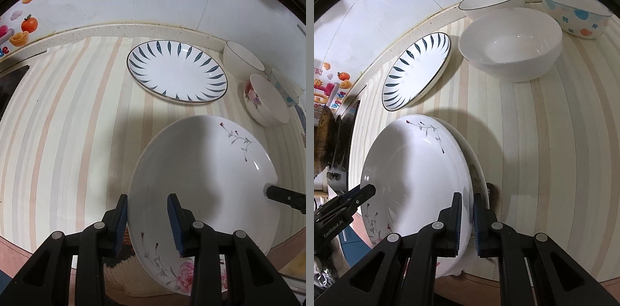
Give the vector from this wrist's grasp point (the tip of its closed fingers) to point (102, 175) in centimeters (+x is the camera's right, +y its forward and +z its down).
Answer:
(-5.6, 3.8, -1.3)

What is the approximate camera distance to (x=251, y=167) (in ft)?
0.513

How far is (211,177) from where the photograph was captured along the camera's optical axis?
0.162 m

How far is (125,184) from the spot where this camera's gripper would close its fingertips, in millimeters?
47

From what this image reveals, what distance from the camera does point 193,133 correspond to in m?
0.146

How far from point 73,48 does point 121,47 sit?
0.126 m

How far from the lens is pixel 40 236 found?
0.128 m

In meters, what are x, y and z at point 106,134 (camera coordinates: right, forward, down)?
(-0.061, 0.183, -0.024)

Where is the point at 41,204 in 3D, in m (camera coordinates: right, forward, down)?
(-0.151, 0.143, 0.068)

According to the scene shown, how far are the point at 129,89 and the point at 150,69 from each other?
0.060 metres

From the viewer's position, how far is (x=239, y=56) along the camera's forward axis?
0.208 m

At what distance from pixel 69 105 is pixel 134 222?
0.196m

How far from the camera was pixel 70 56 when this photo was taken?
23.2 centimetres

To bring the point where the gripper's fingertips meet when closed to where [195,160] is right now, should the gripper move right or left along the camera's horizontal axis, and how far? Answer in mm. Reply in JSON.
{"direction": "right", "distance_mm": 53}

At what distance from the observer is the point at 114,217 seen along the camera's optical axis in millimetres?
81

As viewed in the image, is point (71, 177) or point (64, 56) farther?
point (64, 56)

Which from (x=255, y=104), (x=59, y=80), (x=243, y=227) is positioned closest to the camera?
(x=243, y=227)

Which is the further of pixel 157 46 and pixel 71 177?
pixel 157 46

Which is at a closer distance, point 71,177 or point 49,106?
point 71,177

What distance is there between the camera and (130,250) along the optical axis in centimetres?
14.0

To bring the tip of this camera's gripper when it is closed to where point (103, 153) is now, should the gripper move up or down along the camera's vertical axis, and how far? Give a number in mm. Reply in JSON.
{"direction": "up", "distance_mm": 39}

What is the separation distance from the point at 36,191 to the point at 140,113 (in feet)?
0.615

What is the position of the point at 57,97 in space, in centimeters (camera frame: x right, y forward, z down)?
(-16.2, 19.5, -9.6)

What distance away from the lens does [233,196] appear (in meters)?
0.158

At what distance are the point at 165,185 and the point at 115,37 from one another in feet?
1.155

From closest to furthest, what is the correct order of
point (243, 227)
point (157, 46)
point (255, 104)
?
point (243, 227)
point (255, 104)
point (157, 46)

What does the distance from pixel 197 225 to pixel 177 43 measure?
0.312 m
